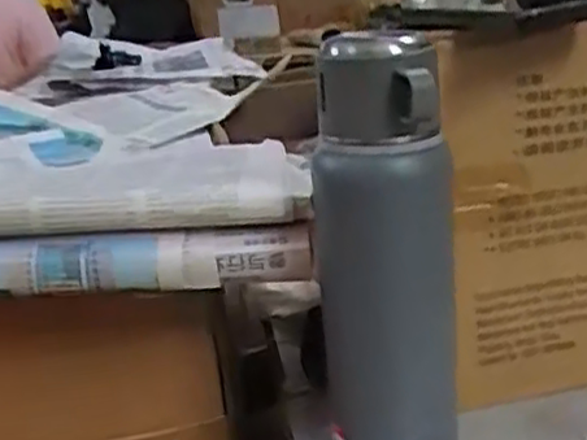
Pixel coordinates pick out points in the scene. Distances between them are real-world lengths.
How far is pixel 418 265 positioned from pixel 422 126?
0.080 m

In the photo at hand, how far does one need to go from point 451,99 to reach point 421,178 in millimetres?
104

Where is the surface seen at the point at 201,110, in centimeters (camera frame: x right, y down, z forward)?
(-10.9, -13.2, 103.3)

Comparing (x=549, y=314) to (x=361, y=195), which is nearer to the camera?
(x=361, y=195)

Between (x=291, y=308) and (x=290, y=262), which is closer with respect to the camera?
(x=290, y=262)

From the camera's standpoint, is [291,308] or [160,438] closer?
[160,438]

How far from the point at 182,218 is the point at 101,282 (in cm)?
6.5

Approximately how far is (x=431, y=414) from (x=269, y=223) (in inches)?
6.15

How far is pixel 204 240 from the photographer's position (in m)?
0.531

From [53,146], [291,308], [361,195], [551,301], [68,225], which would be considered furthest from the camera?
[53,146]

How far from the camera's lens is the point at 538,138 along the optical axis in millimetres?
550

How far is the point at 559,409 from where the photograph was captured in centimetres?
56.3

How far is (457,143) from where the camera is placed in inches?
21.76

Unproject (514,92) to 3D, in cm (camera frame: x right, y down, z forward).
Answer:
(14.4, -8.3, 53.6)

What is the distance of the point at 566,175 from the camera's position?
55.9 cm

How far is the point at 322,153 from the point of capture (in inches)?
18.87

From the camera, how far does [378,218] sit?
46.7cm

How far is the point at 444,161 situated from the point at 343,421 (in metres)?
0.188

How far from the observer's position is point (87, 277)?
0.523m

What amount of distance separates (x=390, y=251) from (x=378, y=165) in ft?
0.170

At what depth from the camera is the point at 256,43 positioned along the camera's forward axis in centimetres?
281.6

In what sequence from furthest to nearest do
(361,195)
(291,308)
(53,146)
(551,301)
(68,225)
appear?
(53,146), (291,308), (551,301), (68,225), (361,195)

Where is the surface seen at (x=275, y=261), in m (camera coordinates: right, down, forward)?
(-0.010, 0.026, 0.525)
